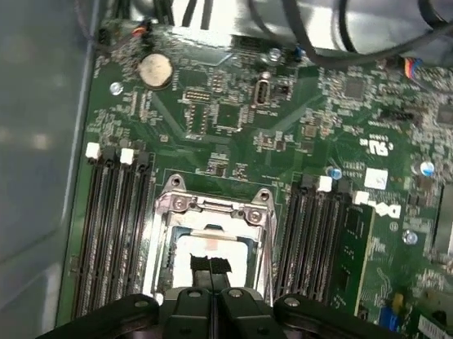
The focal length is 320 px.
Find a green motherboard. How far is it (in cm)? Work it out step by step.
Pixel: (233, 114)
Edge pixels: (79, 174), (443, 187)
Size in the image = √((443 − 79)² + (187 − 174)²) = 364 px
Real size ≈ 23.0 cm
Distance = focal length × real size ÷ size in the image = 320 × 23.0 ÷ 364 = 20.2 cm
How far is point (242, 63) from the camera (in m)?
0.20
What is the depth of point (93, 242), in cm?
20.7
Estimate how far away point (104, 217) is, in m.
0.21
